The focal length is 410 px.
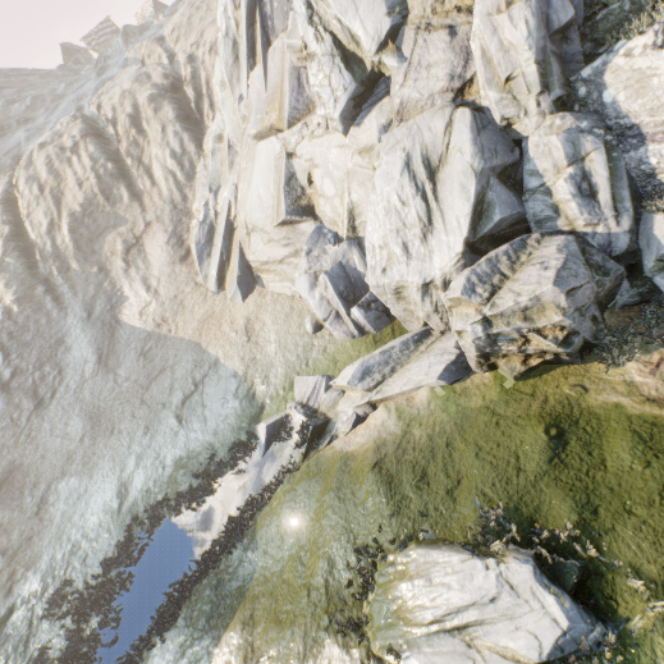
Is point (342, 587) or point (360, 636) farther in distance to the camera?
point (342, 587)

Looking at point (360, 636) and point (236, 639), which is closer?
point (360, 636)

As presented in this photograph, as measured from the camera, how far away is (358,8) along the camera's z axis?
13.4 meters

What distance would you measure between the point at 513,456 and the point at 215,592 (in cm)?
947

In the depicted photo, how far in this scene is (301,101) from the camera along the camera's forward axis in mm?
17404

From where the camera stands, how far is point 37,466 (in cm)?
2239

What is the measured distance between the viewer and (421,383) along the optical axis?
467 inches

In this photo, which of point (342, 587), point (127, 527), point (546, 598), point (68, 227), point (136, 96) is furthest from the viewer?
point (136, 96)

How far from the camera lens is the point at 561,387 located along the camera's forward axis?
367 inches

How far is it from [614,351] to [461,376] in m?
3.75

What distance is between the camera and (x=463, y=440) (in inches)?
388

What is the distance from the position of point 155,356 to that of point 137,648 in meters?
13.1

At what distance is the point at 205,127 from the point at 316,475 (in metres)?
27.4

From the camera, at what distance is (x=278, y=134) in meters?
18.4

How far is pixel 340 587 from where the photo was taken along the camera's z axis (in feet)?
30.7

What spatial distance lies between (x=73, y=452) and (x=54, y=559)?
17.3 ft

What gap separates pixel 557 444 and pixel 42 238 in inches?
1402

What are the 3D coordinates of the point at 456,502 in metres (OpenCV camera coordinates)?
(2.67, 3.60, 8.79)

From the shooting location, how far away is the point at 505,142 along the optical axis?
11275 millimetres

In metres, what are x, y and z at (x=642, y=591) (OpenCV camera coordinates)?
(4.69, 3.89, 6.11)

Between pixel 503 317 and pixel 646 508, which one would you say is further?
pixel 503 317

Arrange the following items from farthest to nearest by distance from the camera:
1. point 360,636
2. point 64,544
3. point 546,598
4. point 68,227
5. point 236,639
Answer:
1. point 68,227
2. point 64,544
3. point 236,639
4. point 360,636
5. point 546,598

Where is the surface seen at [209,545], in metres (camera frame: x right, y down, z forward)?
(-4.08, 7.14, 14.42)
